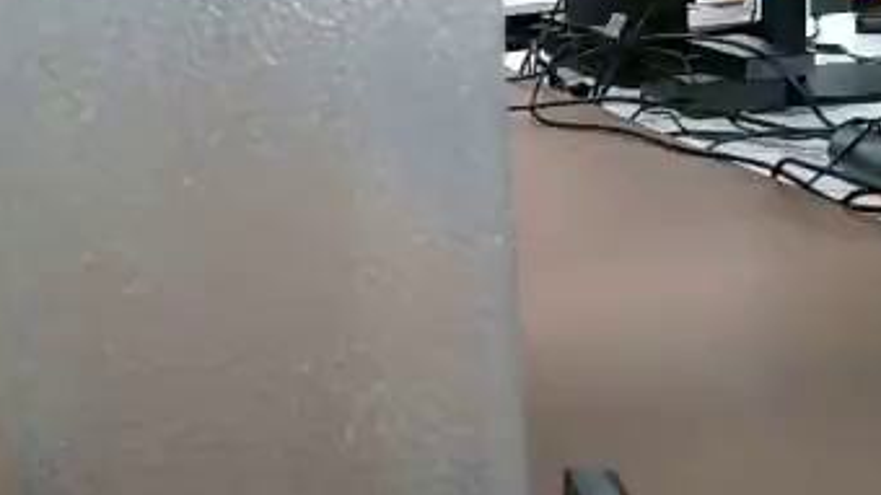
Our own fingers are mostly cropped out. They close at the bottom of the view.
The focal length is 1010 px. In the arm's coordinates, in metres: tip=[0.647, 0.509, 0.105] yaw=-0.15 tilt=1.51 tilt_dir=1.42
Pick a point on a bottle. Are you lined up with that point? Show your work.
Bottle: at (229, 156)
Where the gripper would land if it went straight down: below the image
Offset right in the image ≈ 0.001 m
Offset up in the image ≈ -0.026 m (measured in the arm's xy plane; from this camera angle, the point appears above the landing spot)
Image right, in the arm's axes = (cos(yaw), sin(yaw)) = (cos(-0.15), sin(-0.15)) = (0.989, -0.149)
Image up, in the arm's axes = (-sin(yaw), cos(yaw)) = (0.149, 0.989)
Move = offset right * image right + offset up * image up = 0.001 * (0.989, -0.149) + (-0.026) * (0.149, 0.989) = (-0.003, -0.026) m
Target = tip + move = (0.647, 0.509) + (-0.003, -0.026) = (0.644, 0.483) m
Distance to move = sqrt((-0.003)^2 + (-0.026)^2) = 0.026 m
Lined up (within 0.02 m)? 0.026 >= 0.02, so no
